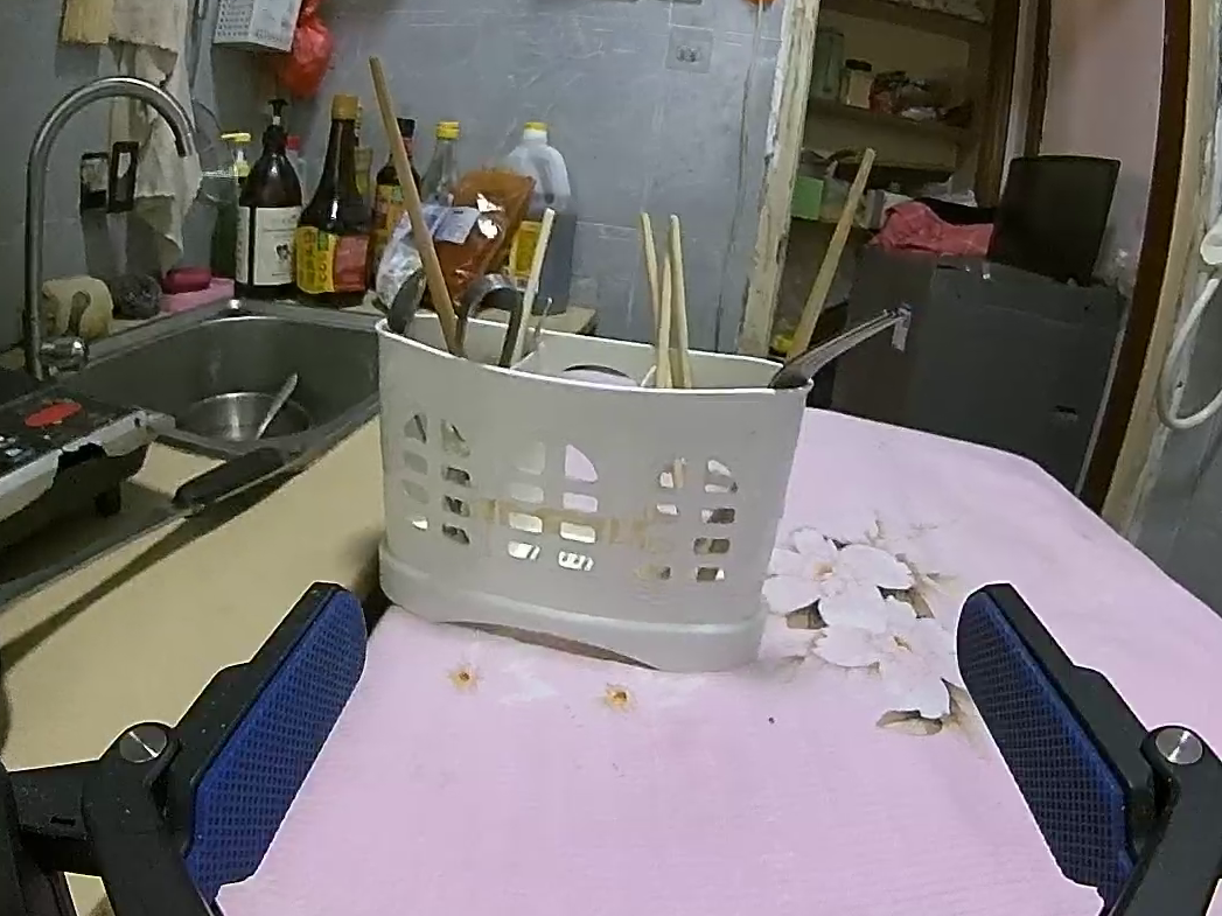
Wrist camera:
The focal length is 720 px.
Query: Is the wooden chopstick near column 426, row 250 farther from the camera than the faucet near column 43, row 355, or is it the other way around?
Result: It would be the faucet.
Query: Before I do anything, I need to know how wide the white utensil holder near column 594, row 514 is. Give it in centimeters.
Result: It's about 17.4 cm across.
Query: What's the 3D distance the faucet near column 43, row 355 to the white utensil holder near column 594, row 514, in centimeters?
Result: Just about 52.5 cm.
